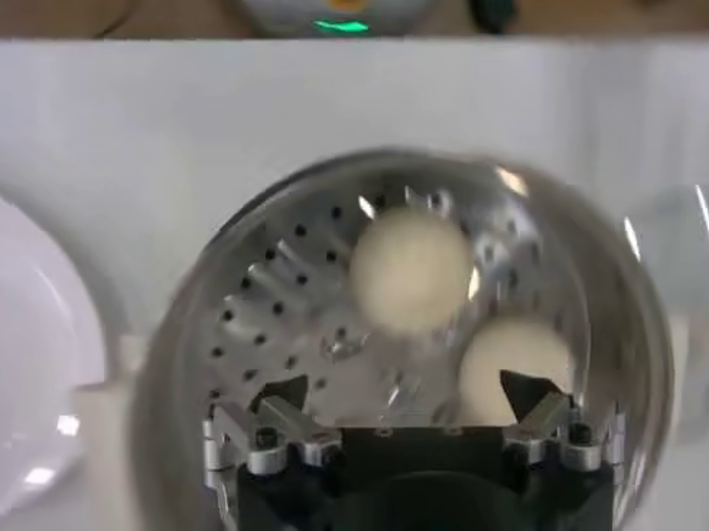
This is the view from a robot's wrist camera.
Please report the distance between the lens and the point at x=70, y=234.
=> Roughly 41.8 centimetres.
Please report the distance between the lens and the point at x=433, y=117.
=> Roughly 44.1 centimetres.
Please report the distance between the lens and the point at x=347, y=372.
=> Roughly 31.5 centimetres.
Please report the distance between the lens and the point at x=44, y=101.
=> Roughly 39.7 centimetres.
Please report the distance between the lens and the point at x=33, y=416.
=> Roughly 43.1 centimetres.
